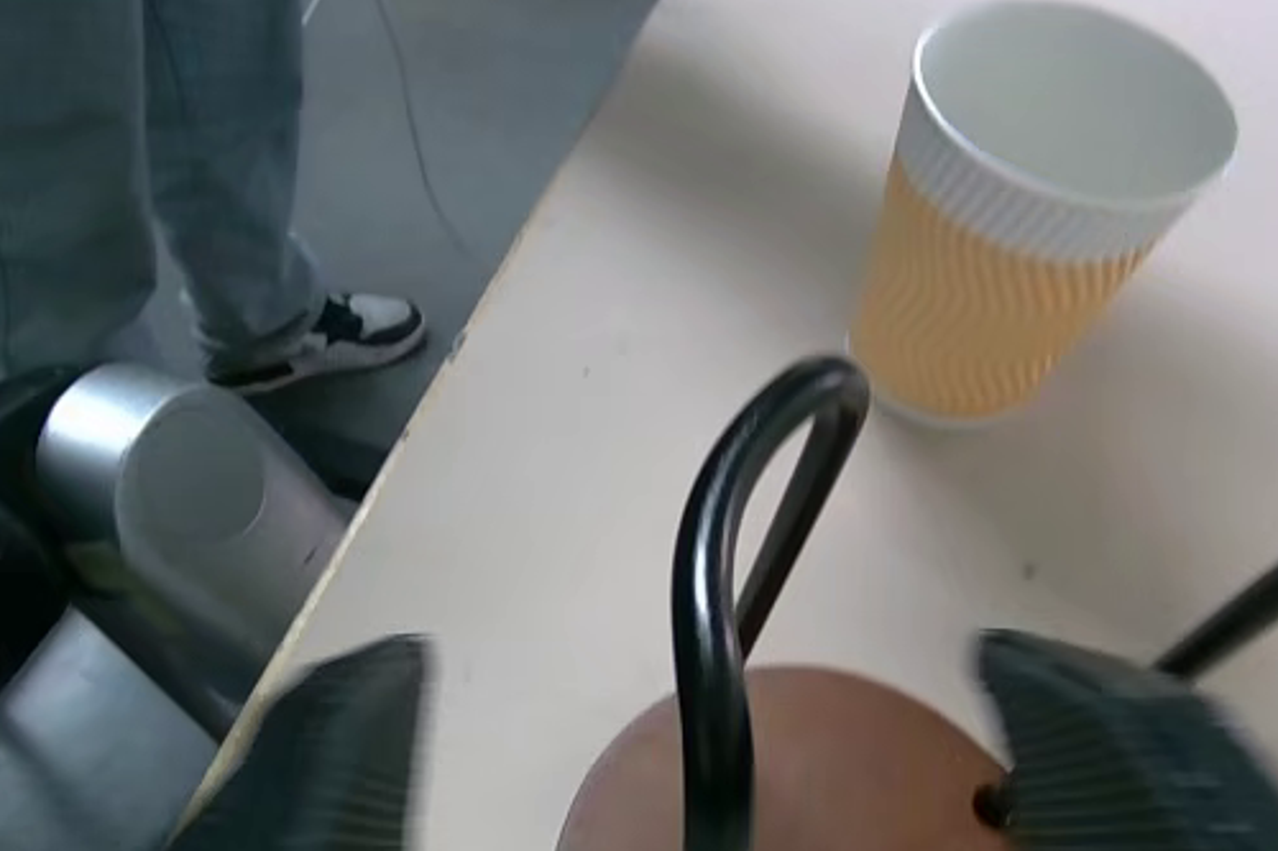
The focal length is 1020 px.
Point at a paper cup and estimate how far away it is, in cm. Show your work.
Position in the image: (1056, 139)
Edge pixels: (903, 116), (1112, 292)
Size in pixels = sqrt((1112 - 903)**2 + (292 - 116)**2) = 273 px
Real size ~ 6.3 cm
Distance = focal length * real size / size in pixels = 1020 * 6.3 / 273 = 23.5 cm
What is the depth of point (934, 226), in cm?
22.7
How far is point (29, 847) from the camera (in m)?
0.954
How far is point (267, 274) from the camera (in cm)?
106.4
